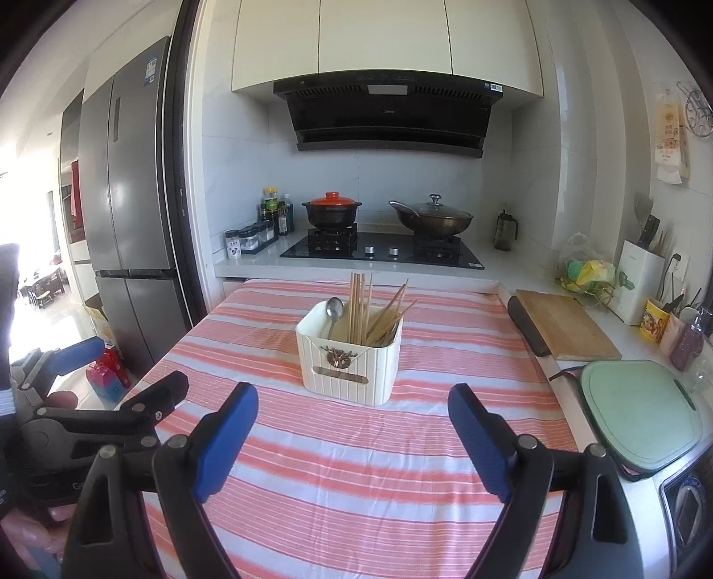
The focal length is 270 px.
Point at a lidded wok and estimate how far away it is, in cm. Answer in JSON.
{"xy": [432, 218], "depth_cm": 91.8}
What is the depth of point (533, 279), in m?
0.825
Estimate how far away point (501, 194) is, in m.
1.160
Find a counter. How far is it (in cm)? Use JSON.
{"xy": [504, 261], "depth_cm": 99.4}
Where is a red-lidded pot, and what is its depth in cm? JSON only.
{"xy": [332, 209], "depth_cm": 102.9}
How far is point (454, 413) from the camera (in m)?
0.114
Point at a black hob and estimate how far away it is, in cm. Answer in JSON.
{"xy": [383, 250], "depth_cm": 105.2}
